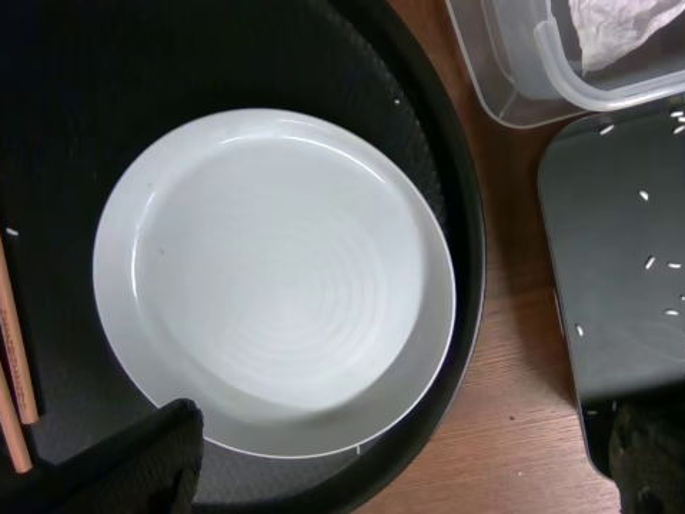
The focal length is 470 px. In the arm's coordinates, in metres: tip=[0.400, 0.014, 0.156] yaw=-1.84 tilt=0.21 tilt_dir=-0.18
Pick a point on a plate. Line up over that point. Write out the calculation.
Plate: pixel (276, 287)
Going straight down, the gripper lands at: (411, 260)
Gap right in the image ≈ -0.074 m
Gap up in the image ≈ -0.017 m
Image right, in the arm's axes = (cos(yaw), sin(yaw)) = (cos(-1.84), sin(-1.84)) = (-0.266, -0.964)
Image up, in the arm's axes = (-sin(yaw), cos(yaw)) = (0.964, -0.266)
Move = gap right · image right + gap up · image up = -0.074 · (-0.266, -0.964) + (-0.017) · (0.964, -0.266) = (0.003, 0.076) m
Target = tip + move = (0.400, 0.014) + (0.003, 0.076) = (0.403, 0.090) m
Distance to move = √(0.003² + 0.076²) = 0.076 m
Lined up before the move (within 0.02 m)? 0.076 ≥ 0.02, so no
